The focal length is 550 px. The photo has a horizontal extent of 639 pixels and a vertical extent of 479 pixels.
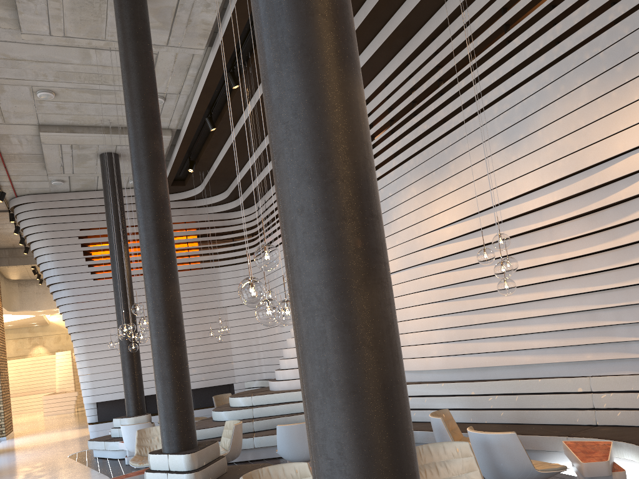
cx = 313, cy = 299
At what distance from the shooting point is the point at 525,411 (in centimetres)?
649

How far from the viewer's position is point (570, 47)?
4936 mm

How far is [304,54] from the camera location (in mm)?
1884

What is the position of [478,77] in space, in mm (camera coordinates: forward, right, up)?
(6105, 1833, 2458)

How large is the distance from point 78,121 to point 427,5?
6.54 m

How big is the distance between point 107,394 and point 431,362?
9369 millimetres

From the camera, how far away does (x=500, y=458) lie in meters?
4.39

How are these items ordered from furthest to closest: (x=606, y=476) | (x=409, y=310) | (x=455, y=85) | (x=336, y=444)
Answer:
(x=409, y=310) → (x=455, y=85) → (x=606, y=476) → (x=336, y=444)

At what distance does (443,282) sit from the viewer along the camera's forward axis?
709cm

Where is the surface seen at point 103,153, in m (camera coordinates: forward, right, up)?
(11.10, -4.22, 2.93)

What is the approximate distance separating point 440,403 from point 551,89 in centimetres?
404

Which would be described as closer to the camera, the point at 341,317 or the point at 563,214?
the point at 341,317

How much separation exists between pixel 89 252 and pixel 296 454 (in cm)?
979

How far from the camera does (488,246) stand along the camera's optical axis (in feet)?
20.8

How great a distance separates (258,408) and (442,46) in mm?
5968

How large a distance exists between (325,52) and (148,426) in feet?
26.0

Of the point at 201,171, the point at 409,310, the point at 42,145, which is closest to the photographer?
the point at 409,310

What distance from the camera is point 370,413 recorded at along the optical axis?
179cm

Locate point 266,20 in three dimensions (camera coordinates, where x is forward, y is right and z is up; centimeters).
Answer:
(195, -16, 99)

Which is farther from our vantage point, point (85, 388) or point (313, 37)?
point (85, 388)

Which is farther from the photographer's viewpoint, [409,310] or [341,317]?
[409,310]

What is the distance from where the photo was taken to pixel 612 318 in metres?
5.54

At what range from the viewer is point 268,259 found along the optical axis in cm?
336
